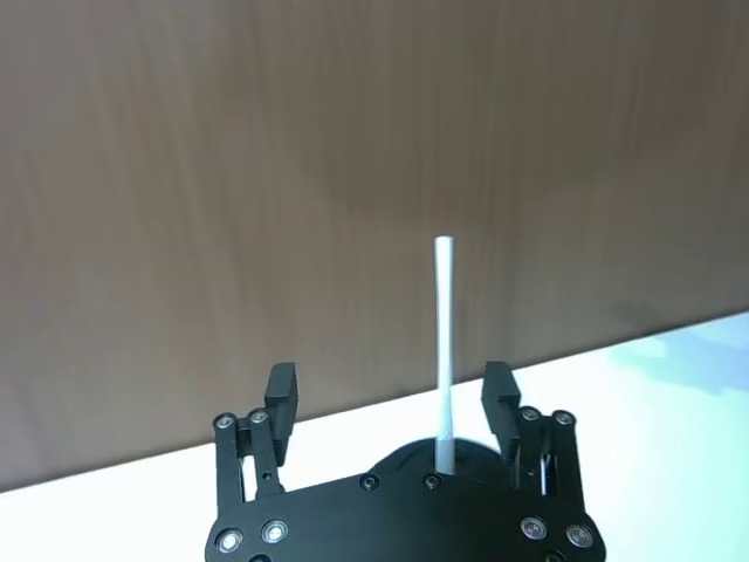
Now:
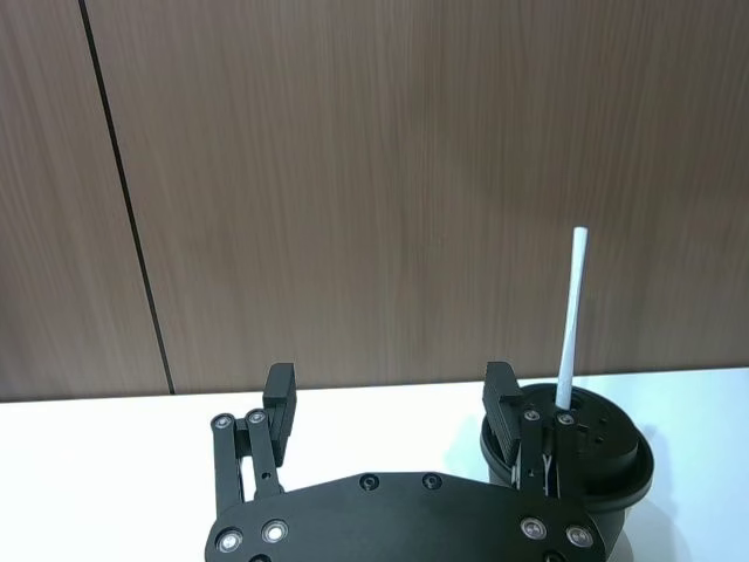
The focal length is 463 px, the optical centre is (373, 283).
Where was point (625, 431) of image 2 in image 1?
hidden
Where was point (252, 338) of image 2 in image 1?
[43, 411]
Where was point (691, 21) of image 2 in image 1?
out of view
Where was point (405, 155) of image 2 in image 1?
[221, 150]
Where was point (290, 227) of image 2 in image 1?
[72, 258]
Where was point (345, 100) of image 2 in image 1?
[123, 78]
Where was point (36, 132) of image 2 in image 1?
out of view
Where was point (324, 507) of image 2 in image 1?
on the gripper
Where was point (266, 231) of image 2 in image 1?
[35, 266]
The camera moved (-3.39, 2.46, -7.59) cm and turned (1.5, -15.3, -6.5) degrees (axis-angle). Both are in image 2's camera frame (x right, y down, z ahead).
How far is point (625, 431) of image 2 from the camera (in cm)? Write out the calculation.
Same point in image 1: hidden, so can't triangulate
Estimated depth: about 24.4 cm
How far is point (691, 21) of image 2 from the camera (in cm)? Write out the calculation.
Same point in image 1: out of view, so can't triangulate
Estimated depth: about 35.5 cm
